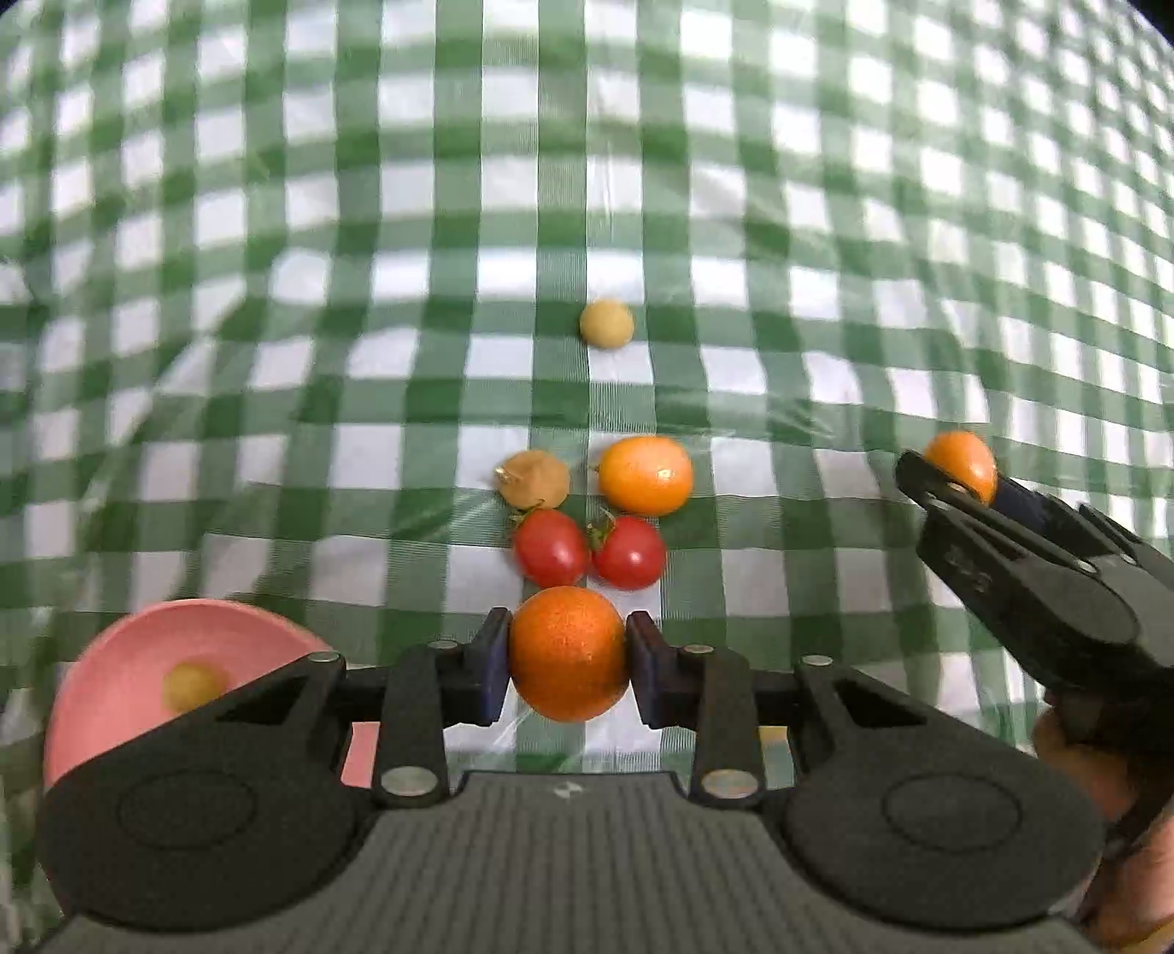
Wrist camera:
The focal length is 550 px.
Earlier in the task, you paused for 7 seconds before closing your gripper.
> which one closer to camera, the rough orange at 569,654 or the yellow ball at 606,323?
rough orange
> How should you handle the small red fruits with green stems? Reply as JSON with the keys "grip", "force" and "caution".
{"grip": "close the fingers evenly on both sides of one fruit", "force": "gentle", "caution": "the skin can split or bruise if squeezed, and the fruit may roll"}
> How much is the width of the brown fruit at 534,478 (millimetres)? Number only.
33
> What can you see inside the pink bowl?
A small, round, yellowish-tan item
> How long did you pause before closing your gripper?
7 seconds
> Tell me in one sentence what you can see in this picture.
My black gripper is holding a round orange fruit above a green and white checked cloth with small red, orange and tan fruits on it, while a pink bowl sits at the lower left and another gripper holds a small orange fruit at the right.
